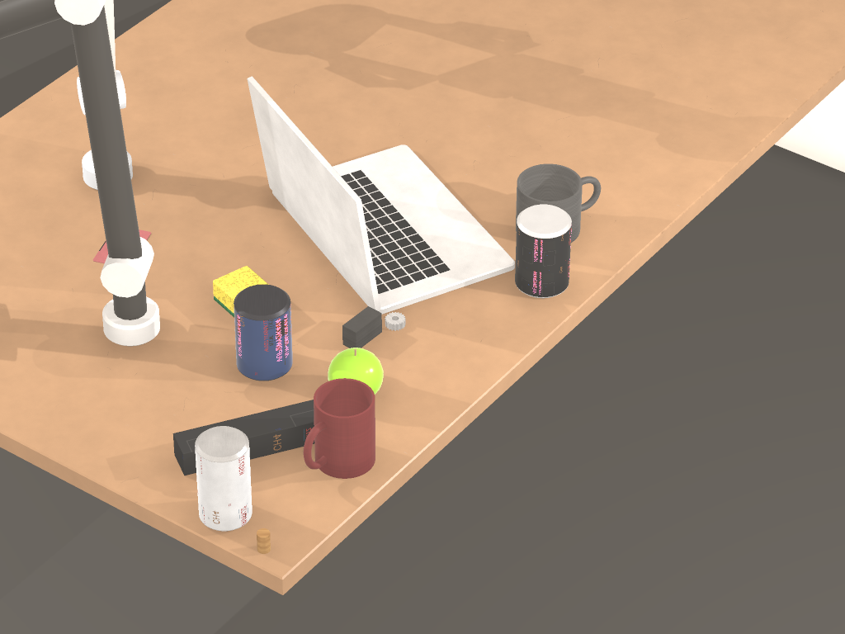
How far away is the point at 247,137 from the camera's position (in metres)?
4.33

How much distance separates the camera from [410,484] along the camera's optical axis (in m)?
4.70

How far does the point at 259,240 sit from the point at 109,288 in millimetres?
307

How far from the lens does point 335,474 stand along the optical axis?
3.75 meters

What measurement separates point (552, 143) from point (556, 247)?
373mm

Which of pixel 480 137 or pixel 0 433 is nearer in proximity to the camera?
pixel 0 433

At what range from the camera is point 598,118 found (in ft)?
14.34

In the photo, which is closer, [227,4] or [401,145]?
[401,145]

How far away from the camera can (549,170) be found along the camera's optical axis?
13.620ft

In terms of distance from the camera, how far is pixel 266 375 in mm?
3891

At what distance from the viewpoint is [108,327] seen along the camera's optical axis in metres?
3.95

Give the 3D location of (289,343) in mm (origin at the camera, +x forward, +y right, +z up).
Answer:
(3887, -174, -35)

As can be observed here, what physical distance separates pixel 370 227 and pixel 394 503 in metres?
0.67

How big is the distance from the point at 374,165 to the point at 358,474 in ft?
2.14

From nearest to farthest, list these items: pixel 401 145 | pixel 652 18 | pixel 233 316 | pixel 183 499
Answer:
pixel 183 499 < pixel 233 316 < pixel 401 145 < pixel 652 18

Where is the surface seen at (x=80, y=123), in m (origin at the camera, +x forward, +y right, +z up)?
(4.356, -0.501, 0.284)

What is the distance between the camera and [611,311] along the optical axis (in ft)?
16.55
